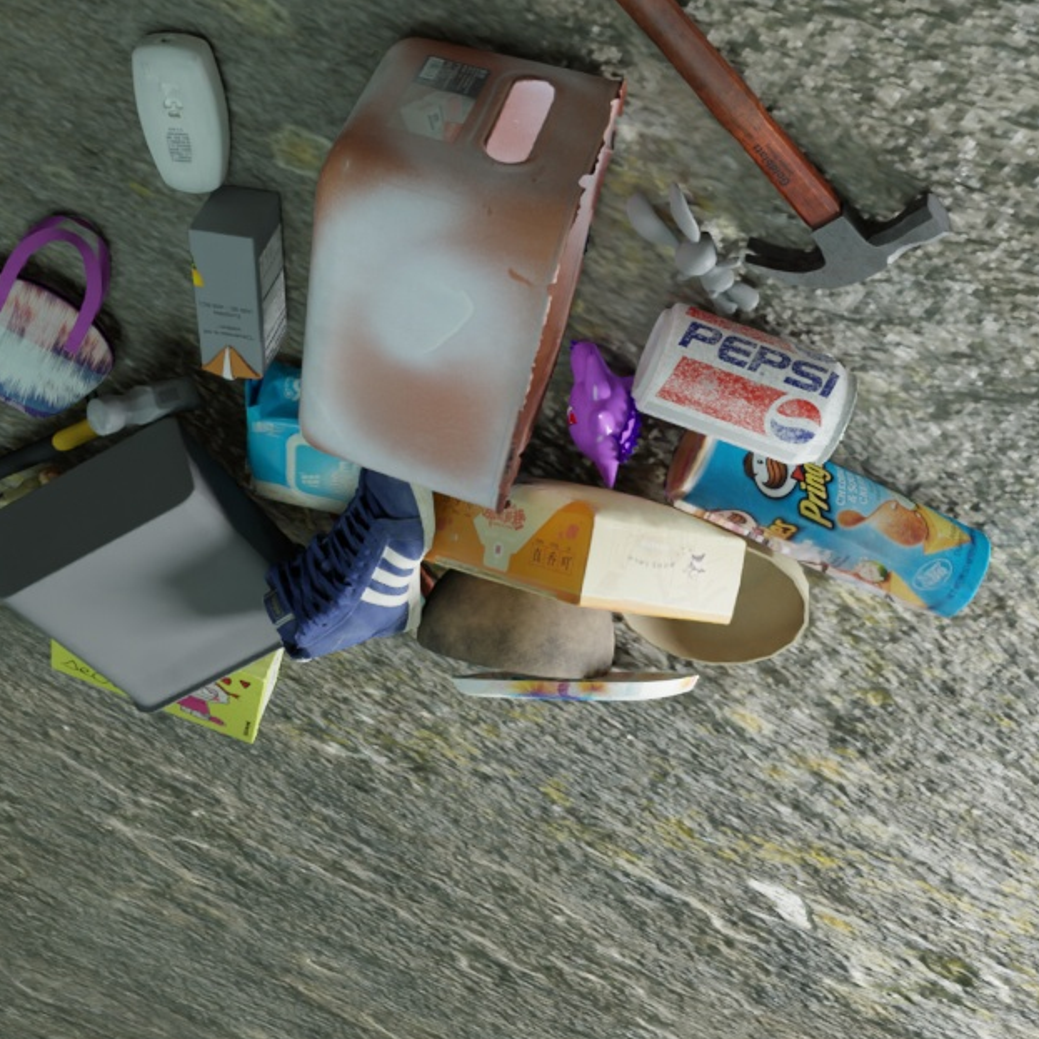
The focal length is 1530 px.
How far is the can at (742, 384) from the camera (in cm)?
104.8
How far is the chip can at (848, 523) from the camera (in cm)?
112.0
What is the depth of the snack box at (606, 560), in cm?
112.4
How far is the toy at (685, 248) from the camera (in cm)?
100.9
